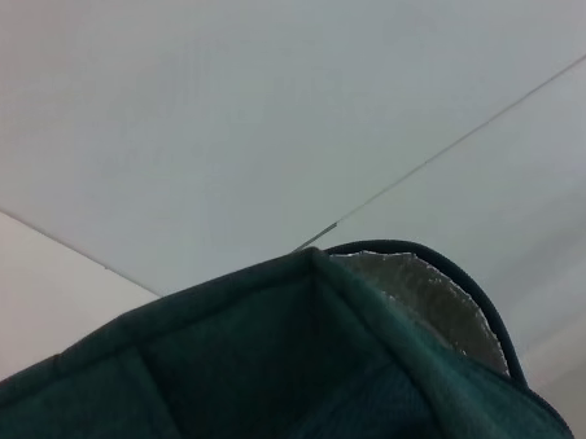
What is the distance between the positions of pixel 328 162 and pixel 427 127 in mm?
82

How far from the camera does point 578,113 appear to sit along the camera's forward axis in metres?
0.678

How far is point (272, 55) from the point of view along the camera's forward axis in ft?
1.494

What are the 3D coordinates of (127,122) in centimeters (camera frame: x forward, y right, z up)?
(44.6, -9.2, 5.4)

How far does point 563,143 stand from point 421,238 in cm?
15.3

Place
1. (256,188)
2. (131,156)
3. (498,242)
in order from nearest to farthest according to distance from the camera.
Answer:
(131,156)
(256,188)
(498,242)

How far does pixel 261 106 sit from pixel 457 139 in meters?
0.199

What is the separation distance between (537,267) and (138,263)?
0.552 meters

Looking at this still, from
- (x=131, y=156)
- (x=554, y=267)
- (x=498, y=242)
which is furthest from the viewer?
(x=554, y=267)

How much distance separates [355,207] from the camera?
632 mm

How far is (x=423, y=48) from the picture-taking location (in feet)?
1.682

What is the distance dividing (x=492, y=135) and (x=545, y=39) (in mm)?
97

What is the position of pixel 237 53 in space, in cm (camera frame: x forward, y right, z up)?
(44.2, -3.1, 9.3)

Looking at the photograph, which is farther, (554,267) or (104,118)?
(554,267)

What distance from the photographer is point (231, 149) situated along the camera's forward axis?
50.5 centimetres

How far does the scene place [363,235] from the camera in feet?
2.216

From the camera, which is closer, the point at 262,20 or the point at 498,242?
the point at 262,20

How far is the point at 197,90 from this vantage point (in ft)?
1.477

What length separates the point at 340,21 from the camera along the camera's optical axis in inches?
18.07

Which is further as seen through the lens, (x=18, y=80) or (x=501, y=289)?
(x=501, y=289)

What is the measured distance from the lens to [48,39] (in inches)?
15.04

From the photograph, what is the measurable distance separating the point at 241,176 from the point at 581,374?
120.0 centimetres

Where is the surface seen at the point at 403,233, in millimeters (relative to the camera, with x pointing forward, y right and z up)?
(708, 100, -13)
